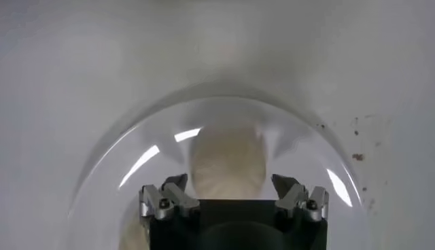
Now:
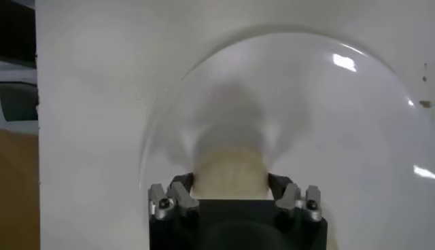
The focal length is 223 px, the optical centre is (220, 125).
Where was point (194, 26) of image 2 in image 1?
[117, 87]
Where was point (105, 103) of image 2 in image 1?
[20, 173]
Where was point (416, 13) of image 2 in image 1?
[344, 69]
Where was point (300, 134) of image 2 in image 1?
[231, 197]
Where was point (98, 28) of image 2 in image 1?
[11, 92]
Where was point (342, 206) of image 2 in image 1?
out of view
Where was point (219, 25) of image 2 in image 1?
[145, 86]
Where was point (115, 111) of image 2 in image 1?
[32, 181]
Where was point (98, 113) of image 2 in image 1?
[12, 184]
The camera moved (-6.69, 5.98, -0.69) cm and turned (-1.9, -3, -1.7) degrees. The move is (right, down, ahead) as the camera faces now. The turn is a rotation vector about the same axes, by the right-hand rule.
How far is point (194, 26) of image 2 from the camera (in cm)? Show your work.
Same point in image 1: (117, 87)
Lens distortion: small
Without the rotation = (117, 87) rotated by (1.9, 3, 1.7) degrees = (131, 77)
Disparity in x = 131 - 194 = -63 px
Pixels from centre = 131 - 220 = -89 px
Depth = (focal length * move right - pixels from centre * move ahead) / disparity = (223 * (-6.69) - (-89) * (-0.69)) / (-63) = (-1491.87 - 61.41) / (-63) = -1553.28 / (-63) = 24.7 cm
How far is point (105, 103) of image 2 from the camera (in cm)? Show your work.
Same point in image 1: (20, 173)
Lens distortion: small
Without the rotation = (20, 173) rotated by (1.9, 3, 1.7) degrees = (40, 158)
Disparity in x = 40 - 105 = -65 px
Pixels from centre = 40 - 220 = -180 px
Depth = (focal length * move right - pixels from centre * move ahead) / disparity = (223 * (-6.69) - (-180) * (-0.69)) / (-65) = (-1491.87 - 124.2) / (-65) = -1616.07 / (-65) = 24.9 cm
